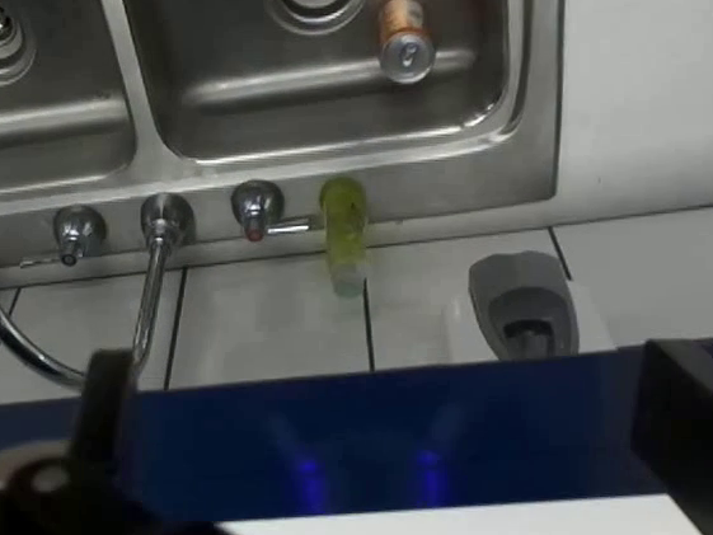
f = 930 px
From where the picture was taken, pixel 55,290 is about 102.9 centimetres away.
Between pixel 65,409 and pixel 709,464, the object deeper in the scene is pixel 65,409.
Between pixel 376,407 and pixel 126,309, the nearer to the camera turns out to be pixel 376,407.
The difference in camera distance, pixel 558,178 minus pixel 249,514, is 69.1 centimetres.
